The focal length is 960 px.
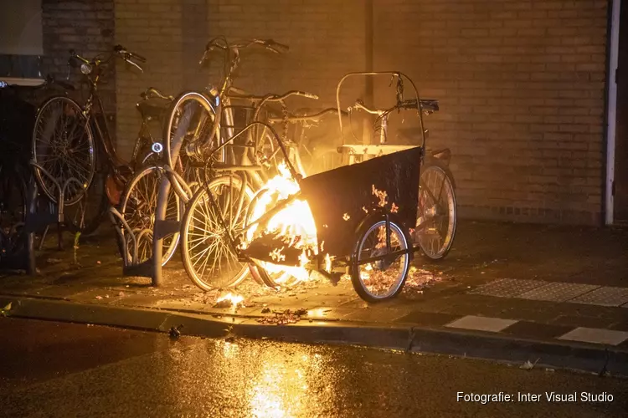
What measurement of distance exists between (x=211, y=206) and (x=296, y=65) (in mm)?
4727

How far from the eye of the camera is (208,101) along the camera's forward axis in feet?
28.9

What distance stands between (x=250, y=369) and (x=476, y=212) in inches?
252

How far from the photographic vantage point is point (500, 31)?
38.9 feet

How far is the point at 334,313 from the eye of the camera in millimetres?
7738

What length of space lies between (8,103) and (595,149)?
7.08 metres

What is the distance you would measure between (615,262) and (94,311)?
5.14 metres

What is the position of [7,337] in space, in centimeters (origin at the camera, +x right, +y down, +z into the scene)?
(-245, 103, 766)

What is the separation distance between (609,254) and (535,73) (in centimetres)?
274

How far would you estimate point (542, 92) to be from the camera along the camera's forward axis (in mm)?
11750

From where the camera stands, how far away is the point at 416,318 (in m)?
7.47

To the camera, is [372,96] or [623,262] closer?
[623,262]

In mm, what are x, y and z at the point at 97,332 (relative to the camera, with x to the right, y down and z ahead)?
(-1756, 1002, 7773)

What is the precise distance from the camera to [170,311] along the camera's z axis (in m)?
7.96

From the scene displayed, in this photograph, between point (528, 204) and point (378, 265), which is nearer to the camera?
point (378, 265)

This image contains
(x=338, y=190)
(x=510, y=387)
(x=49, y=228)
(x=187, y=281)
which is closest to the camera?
(x=510, y=387)

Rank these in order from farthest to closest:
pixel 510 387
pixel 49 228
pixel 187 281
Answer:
pixel 49 228 > pixel 187 281 > pixel 510 387

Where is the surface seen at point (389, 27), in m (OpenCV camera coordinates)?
(0.98, -2.36, 12.41)

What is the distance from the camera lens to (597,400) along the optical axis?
584cm

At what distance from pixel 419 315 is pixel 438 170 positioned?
263cm

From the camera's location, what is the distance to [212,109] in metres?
8.80

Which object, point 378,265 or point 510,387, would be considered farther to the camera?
point 378,265

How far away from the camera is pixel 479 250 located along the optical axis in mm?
10516
